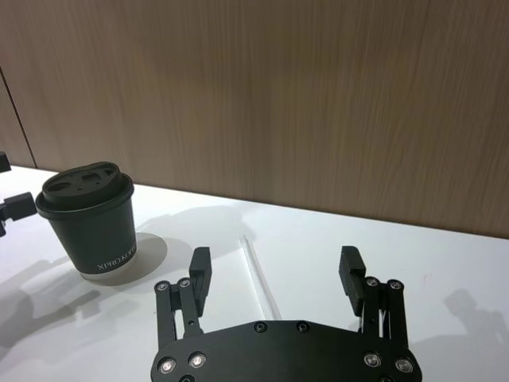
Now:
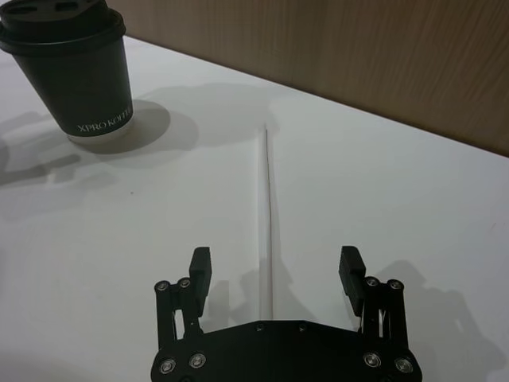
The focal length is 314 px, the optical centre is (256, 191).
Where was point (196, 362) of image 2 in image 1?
on the gripper
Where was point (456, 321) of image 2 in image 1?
[424, 355]
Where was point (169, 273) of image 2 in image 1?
hidden
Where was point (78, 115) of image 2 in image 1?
[98, 257]
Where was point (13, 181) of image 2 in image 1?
[43, 325]
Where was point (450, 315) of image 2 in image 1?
[419, 351]
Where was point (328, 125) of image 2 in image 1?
[291, 226]
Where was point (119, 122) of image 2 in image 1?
[129, 255]
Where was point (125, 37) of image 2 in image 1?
hidden
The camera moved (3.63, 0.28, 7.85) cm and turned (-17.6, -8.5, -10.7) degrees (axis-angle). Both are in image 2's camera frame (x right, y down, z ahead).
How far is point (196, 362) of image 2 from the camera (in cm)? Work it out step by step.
Same point in image 1: it moves with the camera, so can't triangulate
Estimated depth ≈ 10.3 cm
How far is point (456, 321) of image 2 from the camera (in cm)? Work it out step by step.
Same point in image 1: (424, 355)
Lens distortion: small
Corrected for the turn = (424, 355) rotated by (17.6, 8.5, 10.7) degrees = (439, 285)
Parallax in y = 285 − 321 = -36 px
Pixels from centre = 285 − 191 = 94 px
Depth = (focal length × move down − pixels from centre × move ahead) / parallax = (314 × 0.28 − 94 × 7.85) / (-36) = (87.92 − 737.9) / (-36) = -649.98 / (-36) = 18.1 cm
